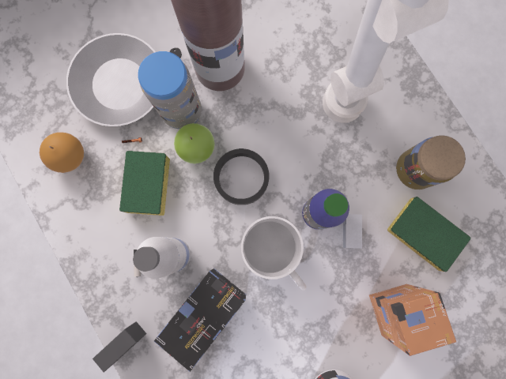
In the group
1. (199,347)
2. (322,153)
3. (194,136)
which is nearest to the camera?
(199,347)

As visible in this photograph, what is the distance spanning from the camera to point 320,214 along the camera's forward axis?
559mm

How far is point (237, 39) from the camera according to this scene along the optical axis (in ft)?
1.863

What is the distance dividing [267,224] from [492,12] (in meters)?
1.595

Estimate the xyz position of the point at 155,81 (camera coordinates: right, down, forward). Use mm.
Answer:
(-133, -147, 550)

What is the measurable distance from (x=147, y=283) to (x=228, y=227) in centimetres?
16.2

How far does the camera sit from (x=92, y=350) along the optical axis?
1491mm

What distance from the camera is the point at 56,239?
0.674 meters

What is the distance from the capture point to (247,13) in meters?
0.727

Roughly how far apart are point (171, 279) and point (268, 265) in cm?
16.1

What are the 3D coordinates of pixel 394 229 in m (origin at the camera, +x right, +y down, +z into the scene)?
(0.229, 0.064, 0.651)

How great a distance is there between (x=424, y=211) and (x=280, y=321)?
295mm

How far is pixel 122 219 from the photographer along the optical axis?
2.226ft

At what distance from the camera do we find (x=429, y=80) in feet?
2.330

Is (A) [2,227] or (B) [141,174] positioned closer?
(B) [141,174]

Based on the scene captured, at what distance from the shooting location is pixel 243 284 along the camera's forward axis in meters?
0.664

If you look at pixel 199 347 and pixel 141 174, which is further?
pixel 141 174
